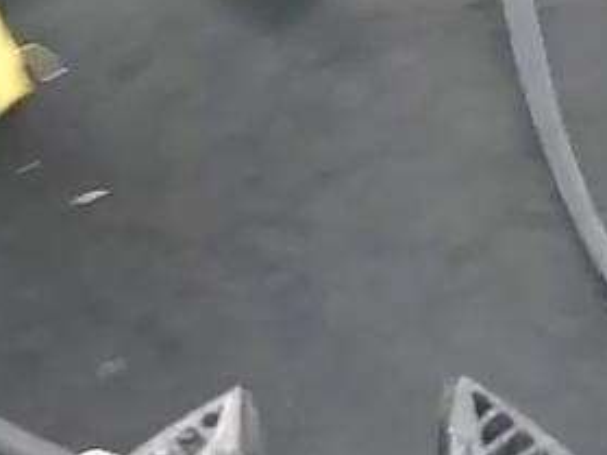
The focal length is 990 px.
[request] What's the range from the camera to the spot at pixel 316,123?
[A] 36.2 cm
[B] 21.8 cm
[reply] [B] 21.8 cm
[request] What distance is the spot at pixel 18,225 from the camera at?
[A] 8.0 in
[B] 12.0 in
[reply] [A] 8.0 in
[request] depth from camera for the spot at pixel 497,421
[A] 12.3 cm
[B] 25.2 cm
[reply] [A] 12.3 cm
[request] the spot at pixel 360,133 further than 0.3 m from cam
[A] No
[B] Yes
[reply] [A] No
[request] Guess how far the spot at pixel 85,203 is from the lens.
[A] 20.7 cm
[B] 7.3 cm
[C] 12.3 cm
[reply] [A] 20.7 cm
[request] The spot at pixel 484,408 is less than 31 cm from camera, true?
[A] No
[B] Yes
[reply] [B] Yes
